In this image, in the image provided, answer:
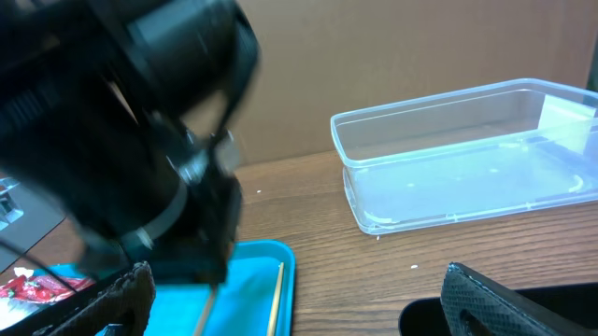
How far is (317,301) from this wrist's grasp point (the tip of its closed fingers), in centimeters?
23.4

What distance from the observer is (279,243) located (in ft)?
1.218

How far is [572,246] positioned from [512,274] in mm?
74

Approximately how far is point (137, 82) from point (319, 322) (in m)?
0.255

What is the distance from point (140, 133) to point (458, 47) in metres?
0.561

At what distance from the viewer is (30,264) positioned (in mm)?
482

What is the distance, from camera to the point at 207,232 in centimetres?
17.8

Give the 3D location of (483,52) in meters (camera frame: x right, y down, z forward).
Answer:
(0.332, -0.203, 0.533)

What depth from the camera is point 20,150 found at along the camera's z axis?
0.118 metres

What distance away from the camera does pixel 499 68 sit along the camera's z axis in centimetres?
54.5

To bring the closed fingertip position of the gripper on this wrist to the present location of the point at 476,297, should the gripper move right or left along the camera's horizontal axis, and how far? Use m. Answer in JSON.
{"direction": "right", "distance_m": 0.046}

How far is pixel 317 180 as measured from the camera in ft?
1.744

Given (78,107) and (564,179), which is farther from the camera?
(564,179)

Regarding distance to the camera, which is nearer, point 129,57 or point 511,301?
point 511,301

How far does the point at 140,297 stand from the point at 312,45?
521 millimetres

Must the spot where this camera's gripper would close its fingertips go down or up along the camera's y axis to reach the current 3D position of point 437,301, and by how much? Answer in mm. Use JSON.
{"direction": "down", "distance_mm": 68}

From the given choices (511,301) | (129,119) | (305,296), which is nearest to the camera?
(511,301)

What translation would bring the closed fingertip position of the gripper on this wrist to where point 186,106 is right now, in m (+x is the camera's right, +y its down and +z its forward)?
(-0.055, -0.065, 0.057)

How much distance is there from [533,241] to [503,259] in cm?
4.5

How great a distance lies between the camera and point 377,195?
1.154 ft

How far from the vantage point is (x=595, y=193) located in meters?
0.346

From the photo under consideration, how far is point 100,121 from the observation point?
131 mm

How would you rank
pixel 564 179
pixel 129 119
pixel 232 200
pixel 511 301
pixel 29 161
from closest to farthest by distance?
1. pixel 511 301
2. pixel 29 161
3. pixel 129 119
4. pixel 232 200
5. pixel 564 179

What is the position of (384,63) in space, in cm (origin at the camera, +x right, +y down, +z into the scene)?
(16.0, -18.7, 54.8)

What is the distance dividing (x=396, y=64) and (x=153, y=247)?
51.3 centimetres

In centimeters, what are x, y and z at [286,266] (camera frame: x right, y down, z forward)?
(-1.1, 11.4, 34.7)
